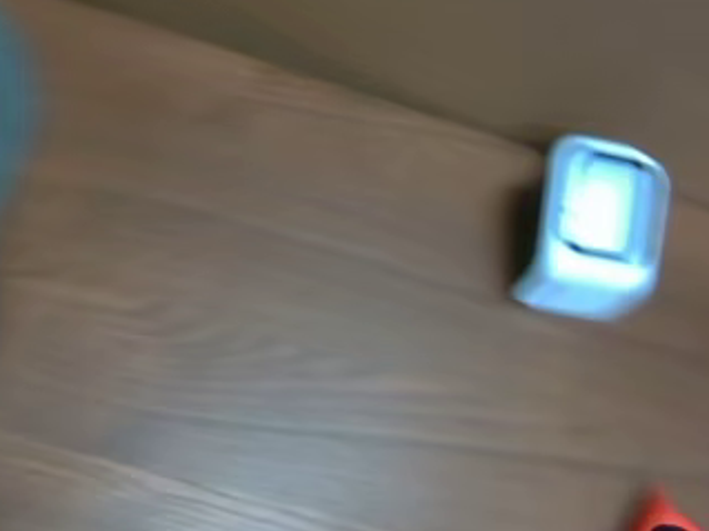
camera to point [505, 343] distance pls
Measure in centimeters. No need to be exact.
Close to 62 centimetres.
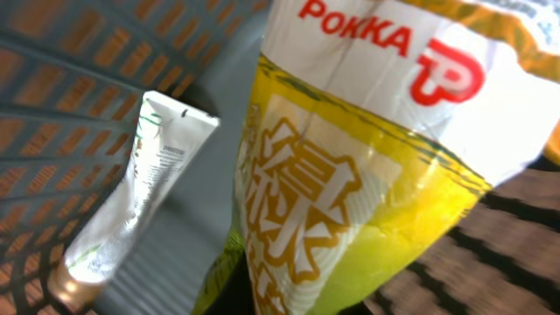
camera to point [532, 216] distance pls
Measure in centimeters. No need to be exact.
Close to 16 centimetres.
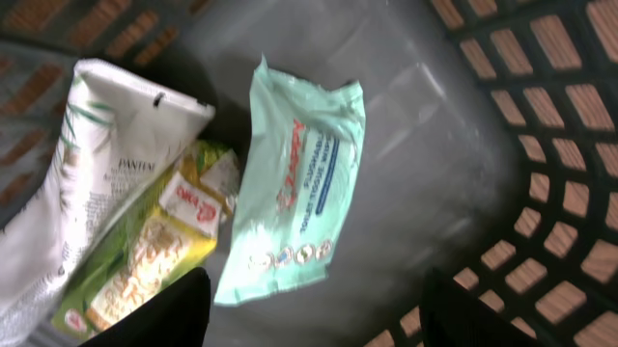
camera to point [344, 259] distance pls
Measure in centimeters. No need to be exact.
Close to 23 centimetres.
